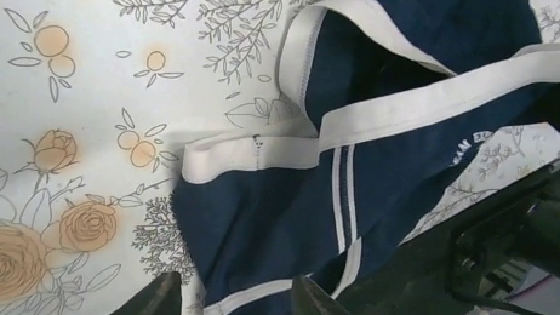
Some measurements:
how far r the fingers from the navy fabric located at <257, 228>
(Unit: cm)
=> approx. 10.1 centimeters
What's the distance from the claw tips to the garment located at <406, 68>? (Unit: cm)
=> approx. 16.1 centimeters
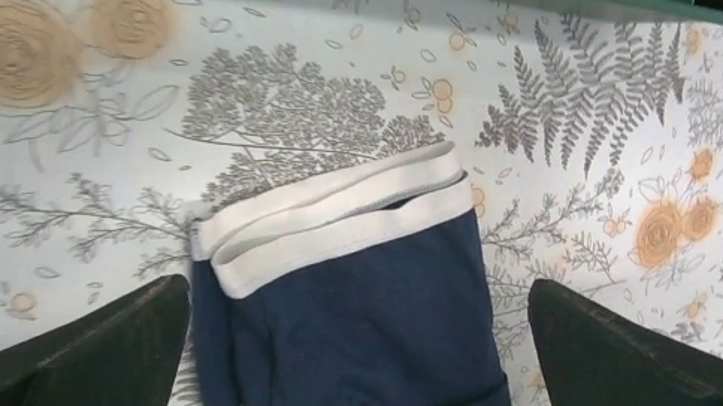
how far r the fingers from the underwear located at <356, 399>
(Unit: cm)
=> approx. 14.6 centimeters
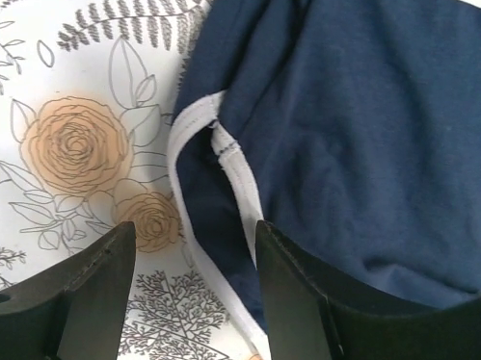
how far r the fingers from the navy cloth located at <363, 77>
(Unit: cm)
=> approx. 8.6 centimeters
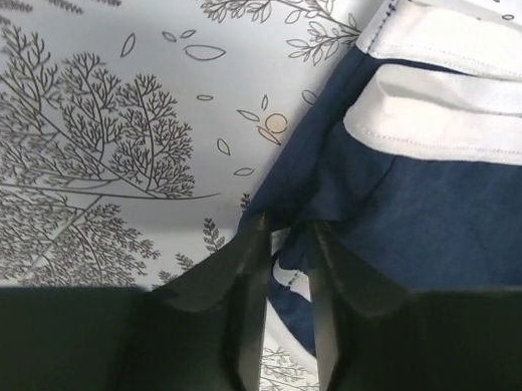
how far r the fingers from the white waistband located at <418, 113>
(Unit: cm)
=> approx. 6.2 centimeters
